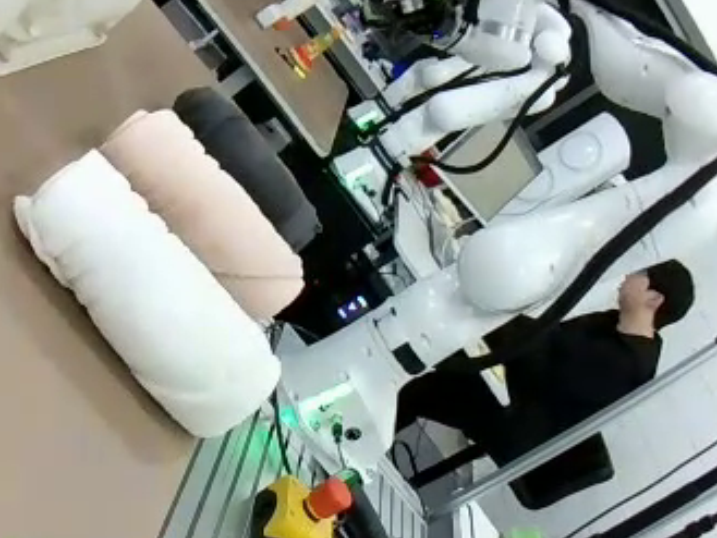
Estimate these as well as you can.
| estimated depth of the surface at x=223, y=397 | 51 cm |
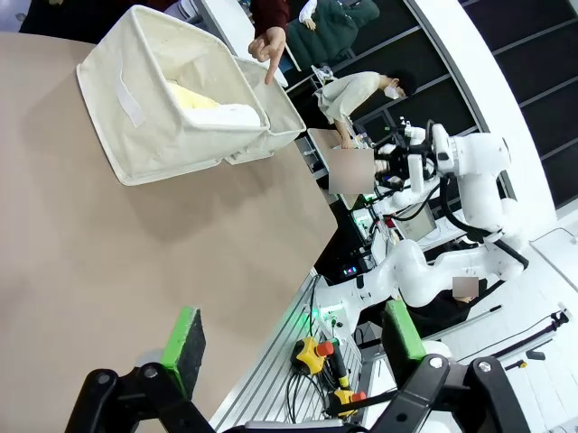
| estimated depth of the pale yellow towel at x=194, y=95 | 53 cm |
